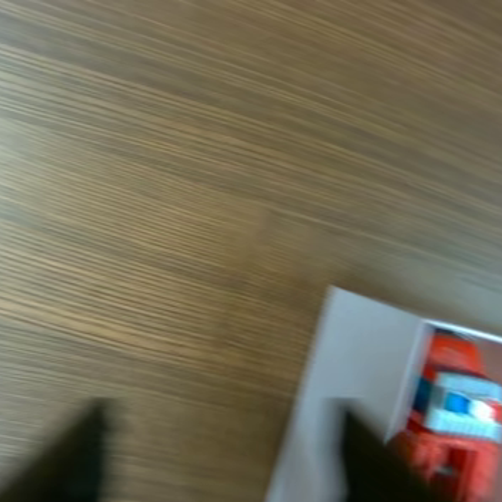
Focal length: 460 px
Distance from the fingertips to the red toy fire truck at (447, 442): 17.4 centimetres.
